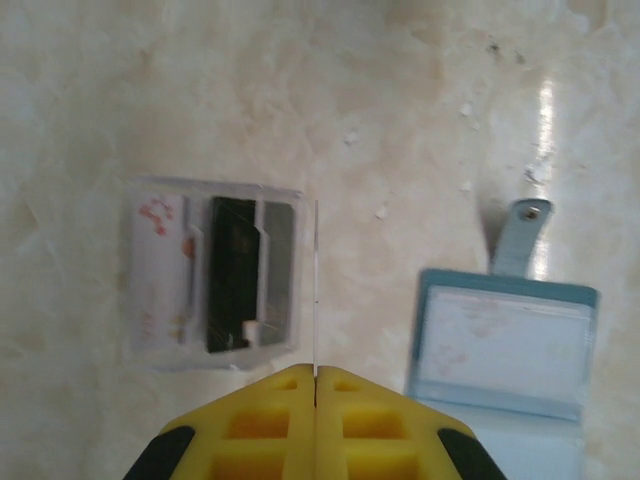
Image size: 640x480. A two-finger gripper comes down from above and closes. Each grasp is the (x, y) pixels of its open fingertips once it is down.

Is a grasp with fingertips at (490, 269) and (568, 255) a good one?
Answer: No

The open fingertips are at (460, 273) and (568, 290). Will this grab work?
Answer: No

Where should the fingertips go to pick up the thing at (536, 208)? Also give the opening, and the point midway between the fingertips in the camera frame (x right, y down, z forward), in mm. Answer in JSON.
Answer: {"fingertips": [[481, 221], [558, 228]], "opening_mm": 44, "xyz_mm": [122, -11, 231]}

